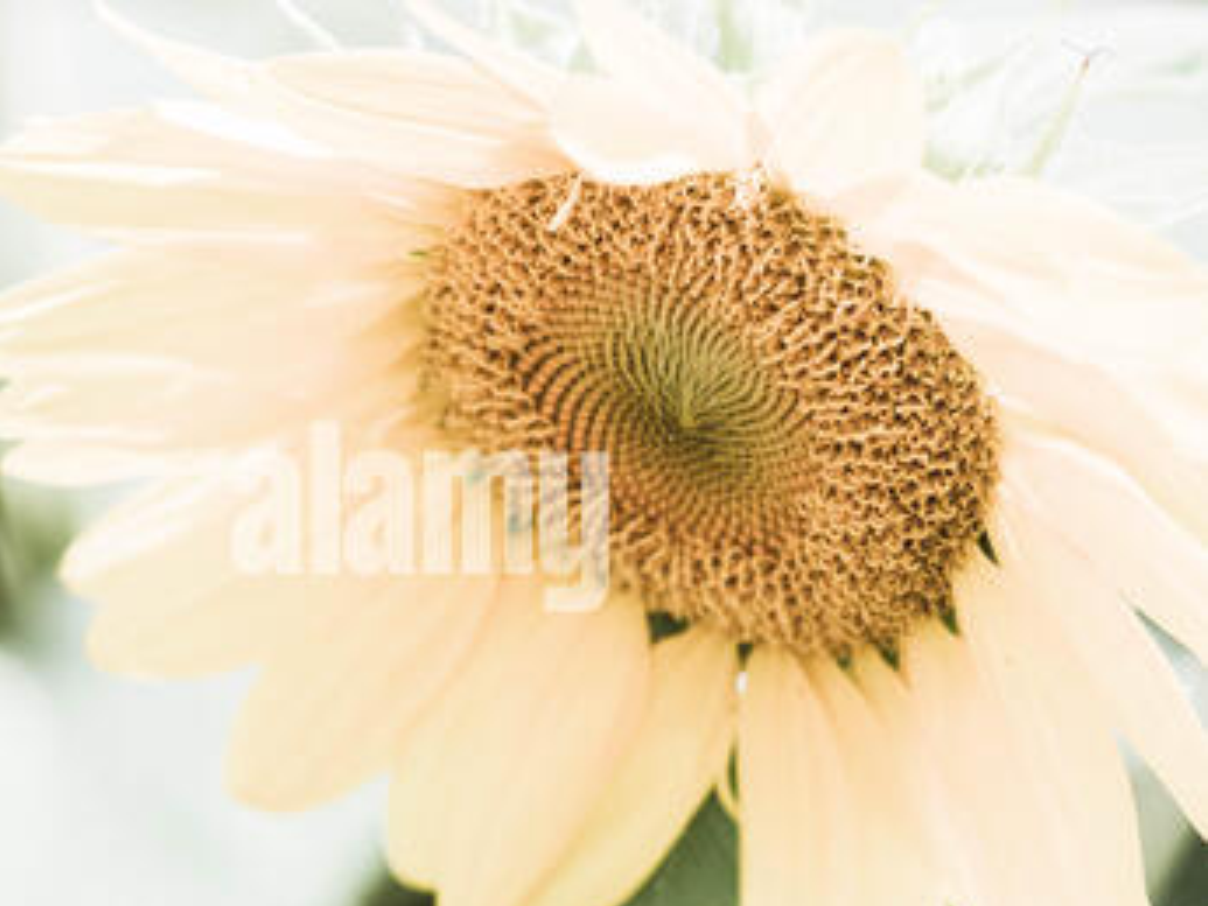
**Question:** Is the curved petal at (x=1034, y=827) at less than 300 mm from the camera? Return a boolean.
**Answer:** false

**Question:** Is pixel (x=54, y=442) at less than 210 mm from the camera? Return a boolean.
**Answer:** false

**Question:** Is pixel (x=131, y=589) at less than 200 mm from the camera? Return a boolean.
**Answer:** false

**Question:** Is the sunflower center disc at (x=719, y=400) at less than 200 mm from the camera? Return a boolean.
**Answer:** false

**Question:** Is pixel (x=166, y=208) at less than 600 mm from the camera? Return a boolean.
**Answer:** true

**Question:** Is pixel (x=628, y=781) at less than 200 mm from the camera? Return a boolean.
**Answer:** false

